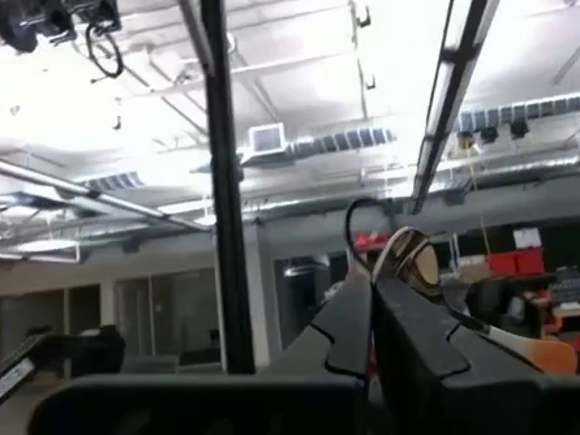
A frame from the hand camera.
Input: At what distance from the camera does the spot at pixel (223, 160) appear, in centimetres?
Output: Approximately 67.2 cm.
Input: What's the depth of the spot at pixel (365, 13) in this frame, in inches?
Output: About 105.7 in from the camera.
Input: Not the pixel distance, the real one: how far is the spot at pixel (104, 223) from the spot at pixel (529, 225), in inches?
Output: That's roughly 187.6 in.
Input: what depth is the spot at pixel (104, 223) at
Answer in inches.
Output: Looks like 197.2 in.
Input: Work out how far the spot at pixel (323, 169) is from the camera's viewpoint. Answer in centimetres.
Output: Around 455.2 cm.
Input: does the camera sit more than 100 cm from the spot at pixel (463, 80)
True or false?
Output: true
